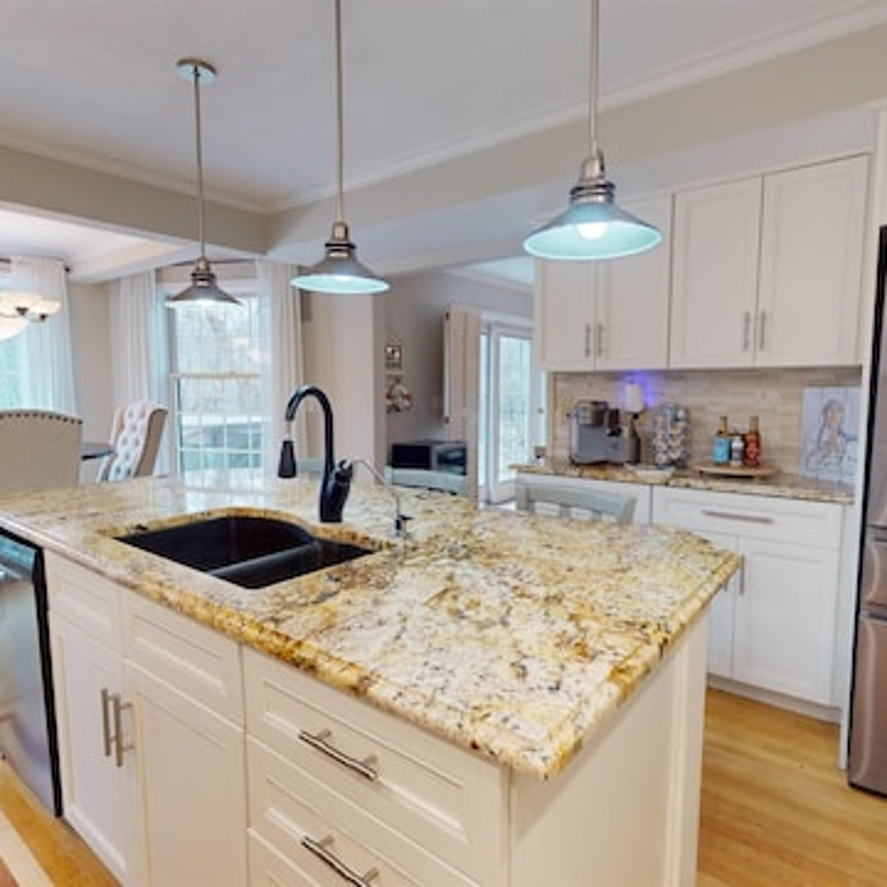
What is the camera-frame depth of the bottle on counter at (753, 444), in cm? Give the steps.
Edge pixels: (753, 415), (751, 467)
True span across the line of sight ≈ 23.9 cm
Apparent span = √((753 − 751)² + (467 − 415)²) = 52 px
Focal length ≈ 610 px
Distance = focal length × true span / apparent span = 610 × 23.9 / 52 = 280.4 cm
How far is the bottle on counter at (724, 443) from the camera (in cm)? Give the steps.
Edge pixels: (724, 415), (721, 465)
True span across the line of sight ≈ 23.4 cm
Apparent span = √((724 − 721)² + (465 − 415)²) = 50 px
Distance = focal length × true span / apparent span = 610 × 23.4 / 50 = 285.5 cm
